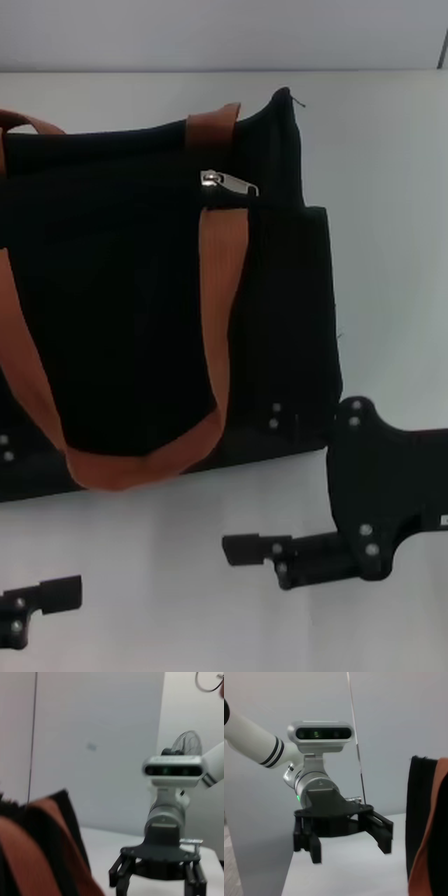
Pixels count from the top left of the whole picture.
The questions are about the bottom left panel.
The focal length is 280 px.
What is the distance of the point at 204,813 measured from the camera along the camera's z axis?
8.061ft

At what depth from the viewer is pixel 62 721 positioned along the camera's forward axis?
905 millimetres

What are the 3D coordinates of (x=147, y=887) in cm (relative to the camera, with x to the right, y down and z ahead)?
(7.4, 21.5, 58.9)

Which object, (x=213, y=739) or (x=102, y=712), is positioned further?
(x=213, y=739)

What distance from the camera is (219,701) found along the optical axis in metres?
2.317

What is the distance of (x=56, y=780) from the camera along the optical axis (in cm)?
93.3

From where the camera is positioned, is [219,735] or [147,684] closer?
[147,684]

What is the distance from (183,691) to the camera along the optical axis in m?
2.354

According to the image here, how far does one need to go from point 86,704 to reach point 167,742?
165.3cm

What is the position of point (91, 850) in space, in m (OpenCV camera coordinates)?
(-0.054, 0.176, 0.754)

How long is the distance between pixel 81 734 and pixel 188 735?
5.537 ft

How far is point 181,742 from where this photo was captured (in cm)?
240.3

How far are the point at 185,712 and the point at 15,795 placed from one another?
1856 mm

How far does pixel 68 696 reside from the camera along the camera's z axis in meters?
0.889

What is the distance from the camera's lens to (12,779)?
2.822ft

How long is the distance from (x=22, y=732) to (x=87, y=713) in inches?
7.99

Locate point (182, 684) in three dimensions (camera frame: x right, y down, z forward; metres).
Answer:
(0.577, -0.820, 2.348)

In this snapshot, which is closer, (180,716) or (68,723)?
(68,723)

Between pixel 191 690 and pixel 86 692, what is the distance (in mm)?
1708

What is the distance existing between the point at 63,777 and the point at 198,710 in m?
1.770

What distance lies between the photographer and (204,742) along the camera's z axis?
2.382 metres
